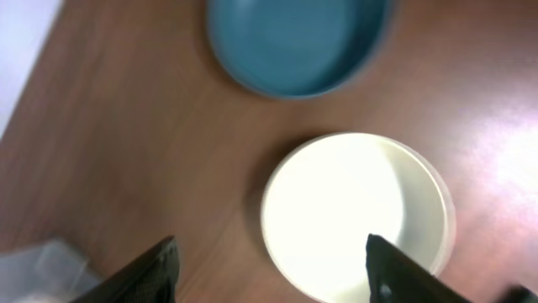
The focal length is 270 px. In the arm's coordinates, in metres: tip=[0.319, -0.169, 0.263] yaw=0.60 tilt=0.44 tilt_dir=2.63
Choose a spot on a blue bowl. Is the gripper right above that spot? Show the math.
Blue bowl: pixel (294, 45)
Where the gripper would land: (309, 169)
Offset right in the picture: about -0.020 m
Offset up in the picture: about 0.160 m
Picture right, in the arm's axes = (cos(yaw), sin(yaw)) = (cos(0.60), sin(0.60)) = (0.825, 0.565)
Picture up, in the arm's axes = (-sin(yaw), cos(yaw)) = (-0.565, 0.825)
Move = offset right * picture right + offset up * picture up = -0.020 * (0.825, 0.565) + 0.160 * (-0.565, 0.825) = (-0.107, 0.121) m
Goal = tip + move = (0.319, -0.169) + (-0.107, 0.121) = (0.212, -0.048) m
Distance to move = sqrt((-0.107)^2 + 0.121^2) = 0.162 m
Lined up (within 0.02 m)? 0.162 >= 0.02, so no
